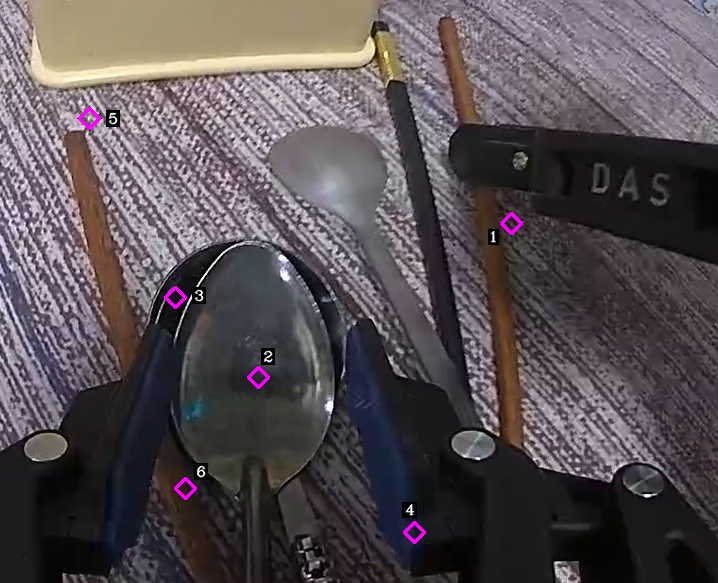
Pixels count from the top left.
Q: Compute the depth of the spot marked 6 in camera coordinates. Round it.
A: approx. 12 centimetres
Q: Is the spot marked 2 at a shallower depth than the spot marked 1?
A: yes
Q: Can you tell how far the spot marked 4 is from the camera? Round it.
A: approx. 7 centimetres
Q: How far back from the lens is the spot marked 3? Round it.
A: approx. 13 centimetres
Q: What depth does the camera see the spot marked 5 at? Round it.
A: approx. 17 centimetres
